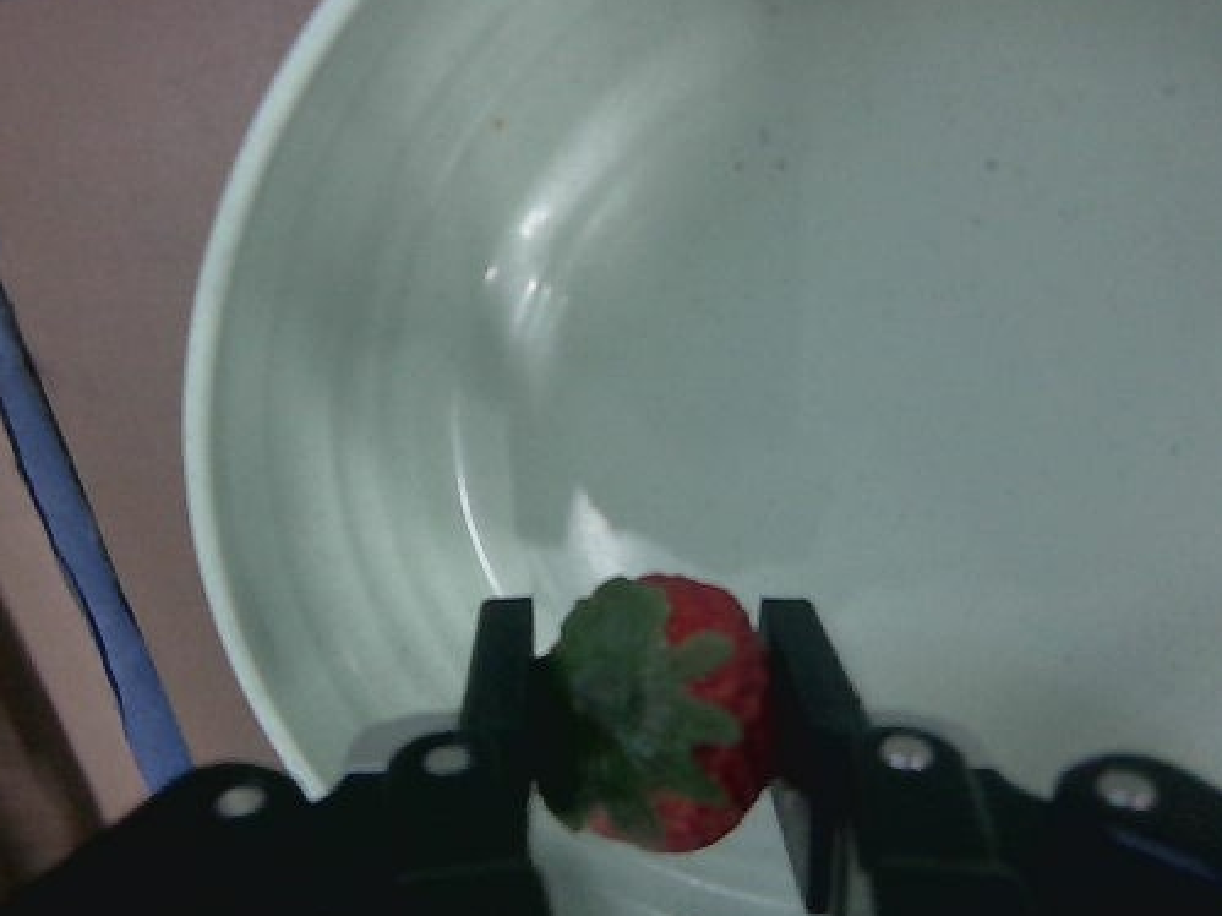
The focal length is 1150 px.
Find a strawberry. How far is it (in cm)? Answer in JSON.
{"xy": [655, 721], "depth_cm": 12.8}
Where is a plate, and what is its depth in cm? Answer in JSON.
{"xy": [762, 202], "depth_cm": 14.4}
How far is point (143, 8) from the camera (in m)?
0.144
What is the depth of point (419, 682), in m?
0.169
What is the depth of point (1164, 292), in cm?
14.7
